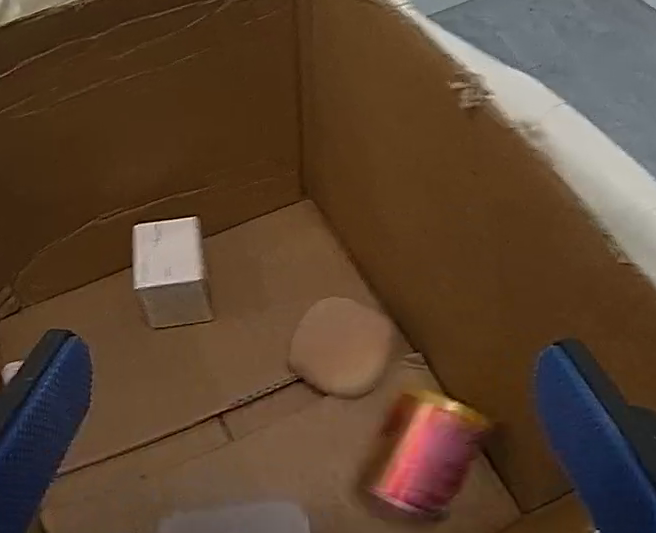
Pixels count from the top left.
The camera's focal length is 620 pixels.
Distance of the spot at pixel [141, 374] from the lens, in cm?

39.2 cm

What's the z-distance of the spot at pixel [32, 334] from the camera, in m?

0.403 m

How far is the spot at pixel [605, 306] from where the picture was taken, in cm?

20.7 cm

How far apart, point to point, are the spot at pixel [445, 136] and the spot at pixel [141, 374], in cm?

25.3 cm

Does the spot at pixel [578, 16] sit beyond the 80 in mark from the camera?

no

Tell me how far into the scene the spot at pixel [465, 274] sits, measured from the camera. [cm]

29.6 cm

